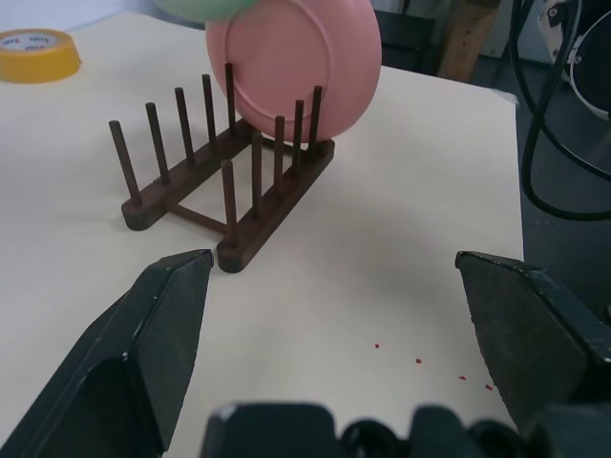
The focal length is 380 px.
- point (439, 392) range from camera (centimeters): 23.2
- point (103, 244) depth from viewpoint (centimeters): 29.5
- the rack at (229, 181)-point (211, 105) closer to camera: rack at (229, 181)
